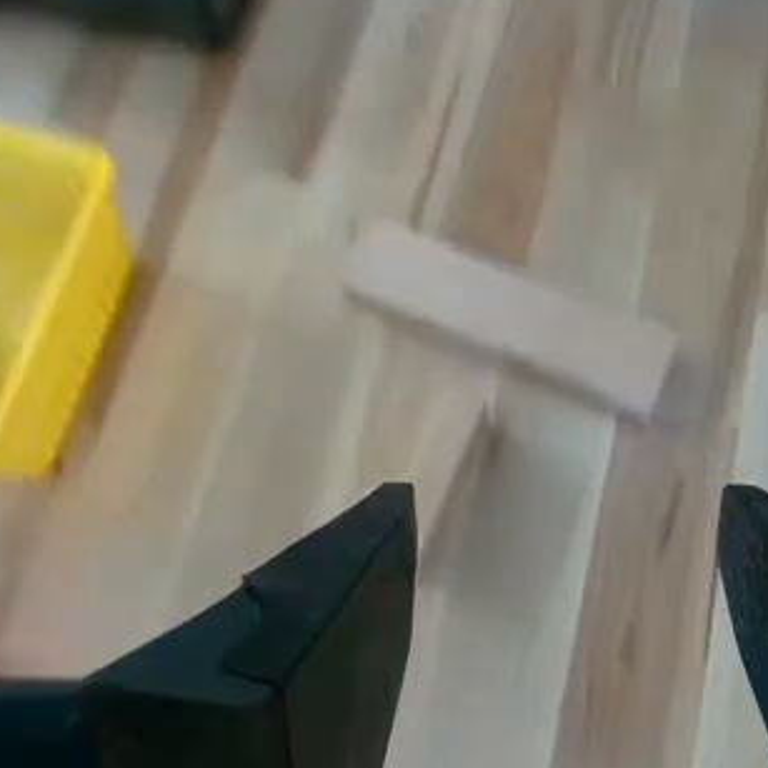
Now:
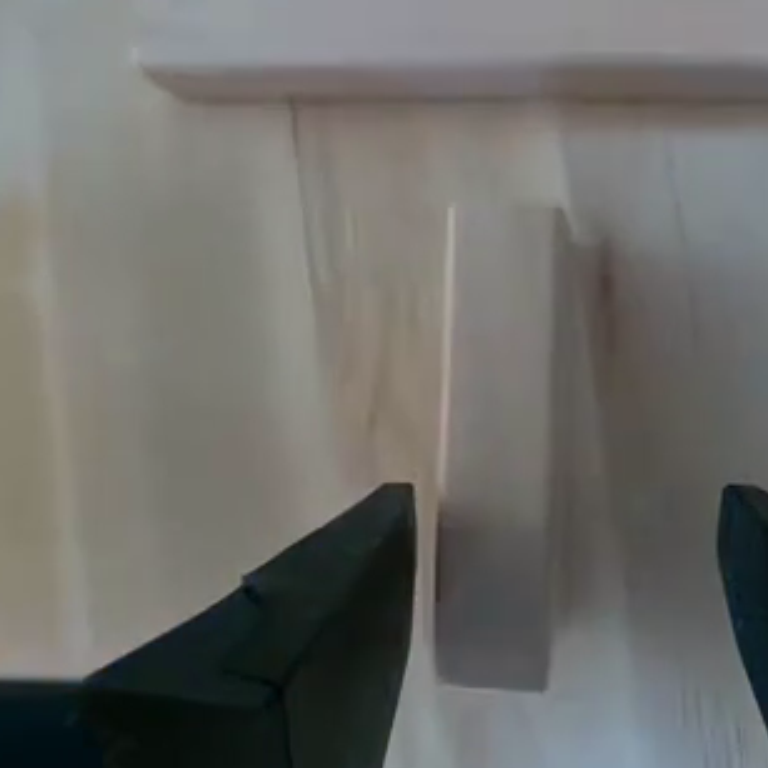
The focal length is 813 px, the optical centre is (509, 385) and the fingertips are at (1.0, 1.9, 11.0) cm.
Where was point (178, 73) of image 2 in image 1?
[356, 292]
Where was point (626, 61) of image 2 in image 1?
[534, 362]
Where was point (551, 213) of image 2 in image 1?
[482, 406]
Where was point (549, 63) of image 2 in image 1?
[502, 344]
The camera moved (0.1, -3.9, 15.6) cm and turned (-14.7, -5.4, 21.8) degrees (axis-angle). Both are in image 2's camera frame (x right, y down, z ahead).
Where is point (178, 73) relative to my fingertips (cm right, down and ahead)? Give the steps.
Same point in image 1: (356, 292)
Lens distortion: small
With the camera's turn undone = (356, 292) rotated by (14.7, 5.4, -21.8) degrees = (362, 131)
Shift in x = 362 - 178 = 184 px
Pixels from centre = 362 - 509 = -147 px
Depth = (focal length * move right - pixels from centre * move ahead) / shift = (813 * 0.1 - (-147) * 15.6) / 184 = (81.3 - (-2293.2)) / 184 = 2374.5 / 184 = 12.9 cm
Right of the camera = (x - centre x) * depth / focal length = (178 - 509) * 12.9 / 813 = -5.3 cm
Down from the camera = (y - centre y) * depth / focal length = (73 - 385) * 12.9 / 813 = -5.0 cm
From the fingertips = (right, down, depth) - fingertips = (-5.3, -5.0, 12.9) - (1.0, 1.9, 11.0) = (-6.3, -6.9, 1.9) cm
Is that point where the fingertips would close? no
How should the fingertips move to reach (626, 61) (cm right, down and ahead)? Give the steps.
Same point in image 1: (534, 362)
Lens distortion: small
With the camera's turn undone = (534, 362) rotated by (14.7, 5.4, -21.8) degrees = (561, 128)
Shift in y = 128 - 61 = 67 px
Pixels from centre = 128 - 385 = -257 px
Depth = (focal length * move down - pixels from centre * move ahead) / shift = (813 * (-3.9) - (-257) * 15.6) / 67 = (-3170.7 - (-4009.2)) / 67 = 838.5 / 67 = 12.5 cm
Right of the camera = (x - centre x) * depth / focal length = (626 - 509) * 12.5 / 813 = 1.8 cm
Down from the camera = (y - centre y) * depth / focal length = (61 - 385) * 12.5 / 813 = -5.0 cm
From the fingertips = (right, down, depth) - fingertips = (1.8, -5.0, 12.5) - (1.0, 1.9, 11.0) = (0.8, -6.9, 1.5) cm
Is that point where the fingertips would close? no
